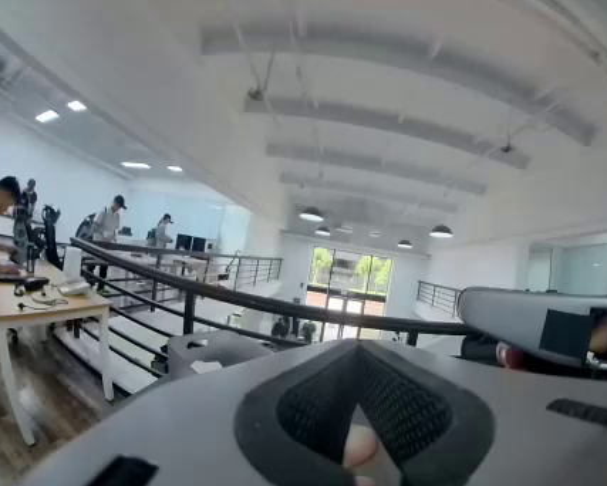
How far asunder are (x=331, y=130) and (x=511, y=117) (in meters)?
3.165

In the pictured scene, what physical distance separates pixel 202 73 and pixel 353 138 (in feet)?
9.512

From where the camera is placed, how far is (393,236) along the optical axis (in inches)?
278.66

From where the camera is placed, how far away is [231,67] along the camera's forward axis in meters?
2.556

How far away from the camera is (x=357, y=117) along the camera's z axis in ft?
10.561

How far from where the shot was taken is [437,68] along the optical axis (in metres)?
1.641

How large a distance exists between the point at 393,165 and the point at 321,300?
5.101m

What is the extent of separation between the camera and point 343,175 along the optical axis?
216.24 inches

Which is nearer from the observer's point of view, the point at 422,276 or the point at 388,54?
the point at 388,54

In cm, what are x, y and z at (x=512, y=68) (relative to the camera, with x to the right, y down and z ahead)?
(221.6, -201.9, 122.9)

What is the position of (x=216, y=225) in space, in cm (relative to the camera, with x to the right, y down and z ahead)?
(-227.5, -44.9, 562.0)

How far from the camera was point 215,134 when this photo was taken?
3240mm

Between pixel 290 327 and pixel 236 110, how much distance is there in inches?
293.49

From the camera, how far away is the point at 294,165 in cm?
570.5

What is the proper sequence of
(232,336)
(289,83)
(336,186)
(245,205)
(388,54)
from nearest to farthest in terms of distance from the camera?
(232,336) < (388,54) < (289,83) < (245,205) < (336,186)

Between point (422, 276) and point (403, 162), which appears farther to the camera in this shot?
point (422, 276)

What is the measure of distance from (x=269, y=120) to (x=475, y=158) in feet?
13.833

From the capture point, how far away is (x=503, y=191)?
365.7 cm

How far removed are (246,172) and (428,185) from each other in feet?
14.456

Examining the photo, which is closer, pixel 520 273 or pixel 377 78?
pixel 377 78

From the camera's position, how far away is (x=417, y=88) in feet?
7.469

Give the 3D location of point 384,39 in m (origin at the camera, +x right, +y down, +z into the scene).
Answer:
(0.748, -2.239, 1.653)

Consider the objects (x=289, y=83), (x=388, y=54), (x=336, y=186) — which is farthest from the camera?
(x=336, y=186)
